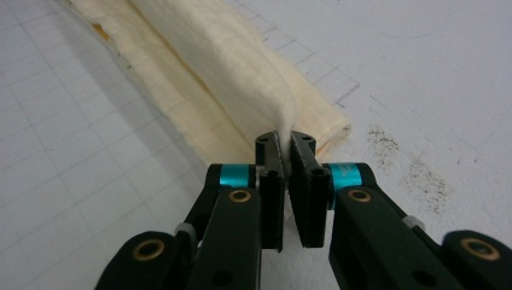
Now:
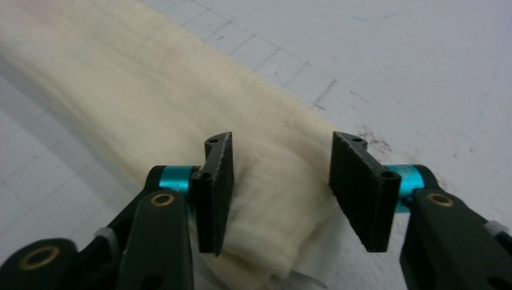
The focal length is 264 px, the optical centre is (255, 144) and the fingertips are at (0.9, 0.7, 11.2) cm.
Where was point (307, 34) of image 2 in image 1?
[340, 44]
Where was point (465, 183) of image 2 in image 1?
[463, 186]
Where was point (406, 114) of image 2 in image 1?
[419, 121]
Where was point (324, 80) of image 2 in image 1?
[348, 84]
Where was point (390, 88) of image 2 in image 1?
[408, 98]
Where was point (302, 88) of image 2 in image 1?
[328, 88]
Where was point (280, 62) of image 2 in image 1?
[313, 64]
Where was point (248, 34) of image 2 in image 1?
[288, 39]
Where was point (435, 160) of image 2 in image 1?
[438, 163]
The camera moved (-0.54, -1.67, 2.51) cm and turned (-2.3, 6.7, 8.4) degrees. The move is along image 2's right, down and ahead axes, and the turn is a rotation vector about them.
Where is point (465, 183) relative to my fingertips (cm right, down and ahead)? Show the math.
Same point in image 1: (463, 186)
Lens distortion: small
Without the rotation = (463, 186) rotated by (2.3, -6.7, -8.4) degrees = (419, 146)
Shift in x = 419 - 465 = -46 px
Pixels from centre = 419 - 255 = 164 px
Depth = (focal length × move right - pixels from centre × move ahead) / shift = (264 × (-0.54) - 164 × 2.51) / (-46) = (-142.56 - 411.64) / (-46) = -554.2 / (-46) = 12.0 cm
Right of the camera ≈ 9.7 cm
Down from the camera ≈ 1.8 cm
Offset = (right, down, depth) - fingertips = (9.7, 1.8, 12.0) - (0.9, 0.7, 11.2) = (8.8, 1.1, 0.8) cm
Between the fingers? no
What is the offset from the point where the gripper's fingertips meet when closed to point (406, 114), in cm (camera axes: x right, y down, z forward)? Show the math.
Same point in image 1: (419, 121)
Lens distortion: small
Without the rotation = (419, 121) rotated by (2.3, -6.7, -8.4) degrees = (374, 92)
Shift in x = 374 - 406 = -32 px
Pixels from centre = 374 - 255 = 119 px
Depth = (focal length × move right - pixels from centre × move ahead) / shift = (264 × (-0.54) - 119 × 2.51) / (-32) = (-142.56 - 298.69) / (-32) = -441.25 / (-32) = 13.8 cm
Right of the camera = (x - centre x) × depth / focal length = (406 - 255) × 13.8 / 264 = 7.9 cm
Down from the camera = (y - centre y) × depth / focal length = (114 - 144) × 13.8 / 264 = -1.6 cm
Offset = (right, down, depth) - fingertips = (7.9, -1.6, 13.8) - (0.9, 0.7, 11.2) = (7.0, -2.3, 2.6) cm
Between the fingers? no
